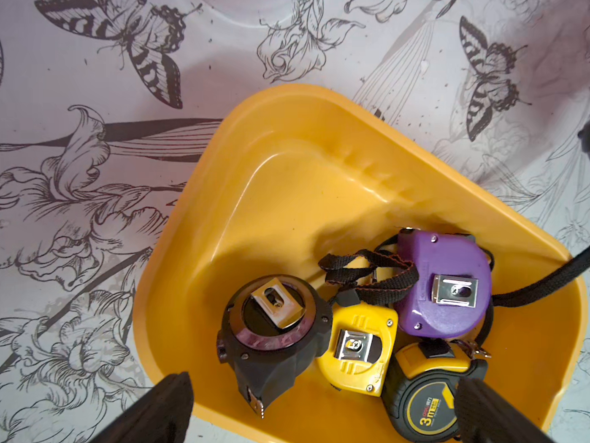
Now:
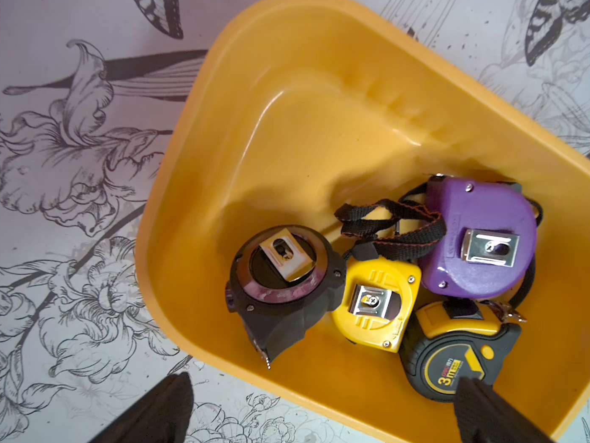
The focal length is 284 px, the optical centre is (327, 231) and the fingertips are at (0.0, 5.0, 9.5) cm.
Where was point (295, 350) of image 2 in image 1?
[283, 399]
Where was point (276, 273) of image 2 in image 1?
[268, 321]
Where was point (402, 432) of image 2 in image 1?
out of view
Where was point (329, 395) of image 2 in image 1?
out of view
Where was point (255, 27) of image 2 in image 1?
[259, 108]
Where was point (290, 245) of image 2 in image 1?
[280, 293]
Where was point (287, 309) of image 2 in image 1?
[280, 356]
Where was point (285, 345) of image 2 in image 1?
[276, 394]
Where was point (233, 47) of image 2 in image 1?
[240, 122]
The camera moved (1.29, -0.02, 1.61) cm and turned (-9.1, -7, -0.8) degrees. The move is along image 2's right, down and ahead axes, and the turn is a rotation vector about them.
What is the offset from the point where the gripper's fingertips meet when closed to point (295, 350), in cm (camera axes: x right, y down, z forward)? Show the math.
In image 1: (283, 399)
Lens distortion: small
With the camera's turn undone = (283, 399) rotated by (9.1, 7, 0.8) degrees = (318, 341)
Disparity in x = 318 − 295 = 23 px
Pixels from centre = 318 − 327 = -9 px
Depth = (focal length × move right − pixels from centre × move ahead) / disparity = (284 × 1.29 − (-9) × 1.61) / 23 = (366.36 − (-14.49)) / 23 = 380.85 / 23 = 16.6 cm
Right of the camera ≈ -1.9 cm
Down from the camera ≈ 6.4 cm
Offset = (right, down, depth) − fingertips = (-1.9, 6.4, 16.6) − (0.0, 5.0, 9.5) = (-1.9, 1.4, 7.1) cm
Between the fingers? no
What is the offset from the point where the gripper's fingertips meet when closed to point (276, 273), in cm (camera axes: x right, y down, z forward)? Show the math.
In image 1: (268, 321)
Lens distortion: small
With the camera's turn undone = (268, 321) rotated by (9.1, 7, 0.8) degrees = (304, 272)
Disparity in x = 304 − 276 = 28 px
Pixels from centre = 304 − 327 = -23 px
Depth = (focal length × move right − pixels from centre × move ahead) / disparity = (284 × 1.29 − (-23) × 1.61) / 28 = (366.36 − (-37.03)) / 28 = 403.39 / 28 = 14.4 cm
Right of the camera = (x − centre x) × depth / focal length = (276 − 327) × 14.4 / 284 = -2.6 cm
Down from the camera = (y − centre y) × depth / focal length = (273 − 231) × 14.4 / 284 = 2.1 cm
Offset = (right, down, depth) − fingertips = (-2.6, 2.1, 14.4) − (0.0, 5.0, 9.5) = (-2.6, -2.9, 4.9) cm
Between the fingers? no
